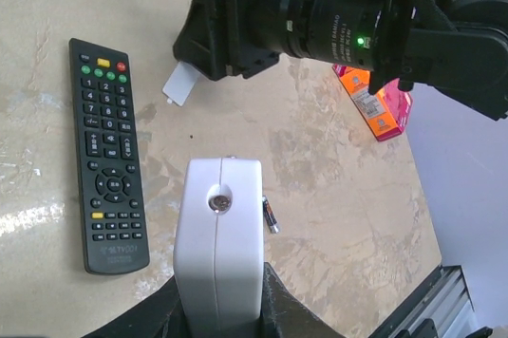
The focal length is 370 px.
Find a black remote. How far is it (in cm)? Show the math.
Position in the image: (114, 229)
Endpoints: (78, 157), (137, 153)
Size in the image = √((137 − 78)² + (157 − 153)²) = 59 px
True size ≈ 4.4 cm
Depth = focal length × true size ÷ size in the image = 370 × 4.4 ÷ 59 = 27.6 cm
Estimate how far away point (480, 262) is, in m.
0.713
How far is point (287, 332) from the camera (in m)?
0.078
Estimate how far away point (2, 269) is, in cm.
23.8
